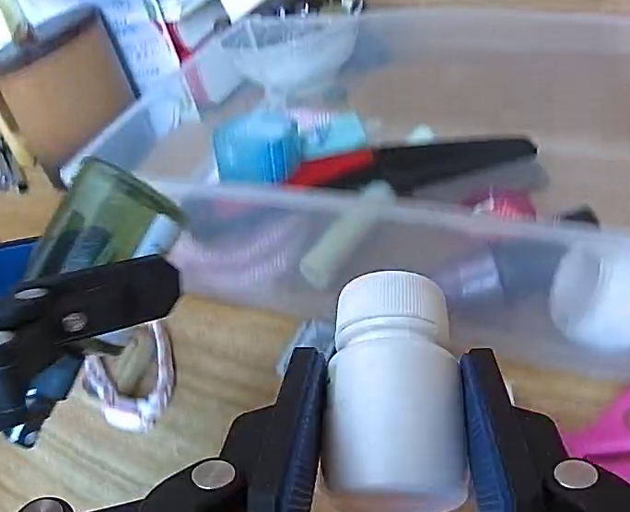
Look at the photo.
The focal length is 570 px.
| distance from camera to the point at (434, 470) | 0.094 metres |
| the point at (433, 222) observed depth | 0.164 metres |
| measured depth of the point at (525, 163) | 0.273 metres |
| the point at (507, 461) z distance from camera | 0.079 metres |
